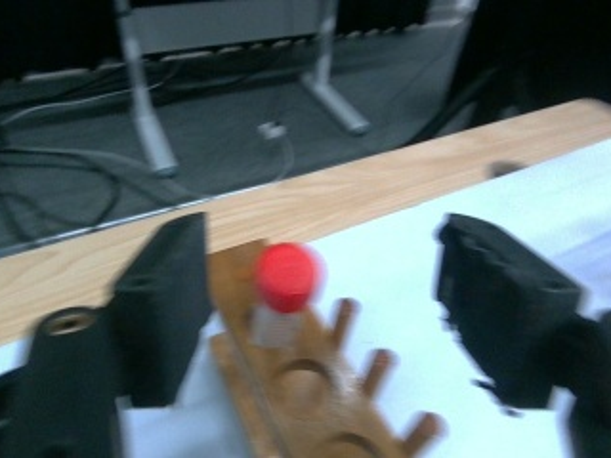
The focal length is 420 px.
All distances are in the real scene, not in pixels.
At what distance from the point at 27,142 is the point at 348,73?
138.1 cm

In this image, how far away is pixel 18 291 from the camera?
288 mm

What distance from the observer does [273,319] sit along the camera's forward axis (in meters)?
0.138

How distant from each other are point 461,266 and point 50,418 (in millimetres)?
79

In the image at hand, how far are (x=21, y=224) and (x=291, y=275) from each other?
1284 mm

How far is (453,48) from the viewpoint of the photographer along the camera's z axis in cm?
232.6

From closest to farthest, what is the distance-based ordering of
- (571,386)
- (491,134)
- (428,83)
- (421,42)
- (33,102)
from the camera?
(571,386), (491,134), (33,102), (428,83), (421,42)

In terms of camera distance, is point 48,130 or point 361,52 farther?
point 361,52

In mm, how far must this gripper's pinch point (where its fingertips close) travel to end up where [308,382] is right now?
62

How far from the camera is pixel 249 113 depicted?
1656 mm

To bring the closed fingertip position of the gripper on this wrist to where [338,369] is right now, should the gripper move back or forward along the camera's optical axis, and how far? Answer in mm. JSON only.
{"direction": "forward", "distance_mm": 42}

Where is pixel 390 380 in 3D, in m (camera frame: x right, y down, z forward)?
(0.049, 0.089, 0.245)

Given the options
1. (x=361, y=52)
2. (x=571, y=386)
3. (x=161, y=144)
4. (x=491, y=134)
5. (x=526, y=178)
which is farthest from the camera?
(x=361, y=52)

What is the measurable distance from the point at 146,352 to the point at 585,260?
1.180 ft

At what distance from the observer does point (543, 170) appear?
41.7 centimetres

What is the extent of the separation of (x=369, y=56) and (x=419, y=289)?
6.838 ft

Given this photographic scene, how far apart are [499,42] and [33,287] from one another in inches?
58.20

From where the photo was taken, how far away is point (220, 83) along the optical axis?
1830 mm

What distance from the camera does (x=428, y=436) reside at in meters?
0.156

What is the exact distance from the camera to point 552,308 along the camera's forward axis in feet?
0.231

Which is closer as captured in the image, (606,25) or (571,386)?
(571,386)

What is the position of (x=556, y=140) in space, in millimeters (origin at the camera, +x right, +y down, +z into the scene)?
(296, -105, 502)

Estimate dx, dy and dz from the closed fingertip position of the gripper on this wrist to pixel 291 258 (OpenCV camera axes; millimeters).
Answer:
(-9, 2, 17)

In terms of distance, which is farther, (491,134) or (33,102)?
(33,102)

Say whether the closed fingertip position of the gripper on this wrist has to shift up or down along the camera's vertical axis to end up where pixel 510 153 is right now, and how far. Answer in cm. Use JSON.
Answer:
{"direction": "up", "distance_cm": 9.2}

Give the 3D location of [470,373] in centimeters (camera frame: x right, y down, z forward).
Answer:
(9.9, 8.7, 25.4)

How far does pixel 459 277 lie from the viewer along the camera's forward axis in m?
0.093
